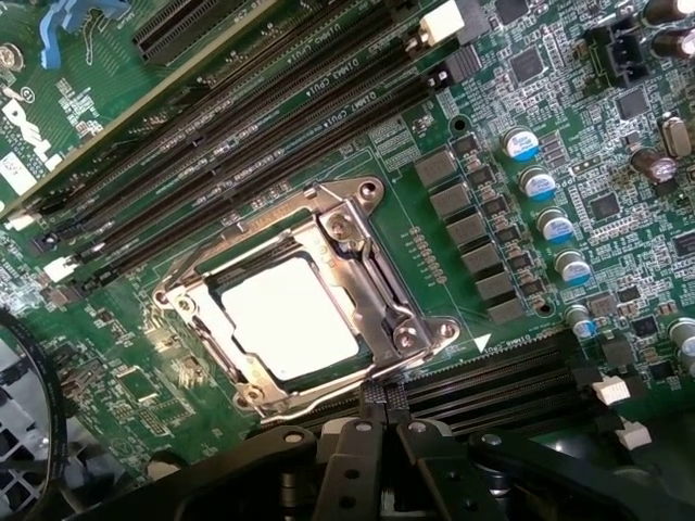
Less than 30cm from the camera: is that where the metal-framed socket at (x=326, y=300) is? Yes.
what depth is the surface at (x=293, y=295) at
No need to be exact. ~15cm.
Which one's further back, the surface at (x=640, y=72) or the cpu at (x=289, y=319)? The cpu at (x=289, y=319).
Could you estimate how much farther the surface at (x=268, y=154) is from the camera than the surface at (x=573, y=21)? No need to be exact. ~3cm.
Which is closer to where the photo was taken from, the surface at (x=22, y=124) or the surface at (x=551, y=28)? The surface at (x=551, y=28).
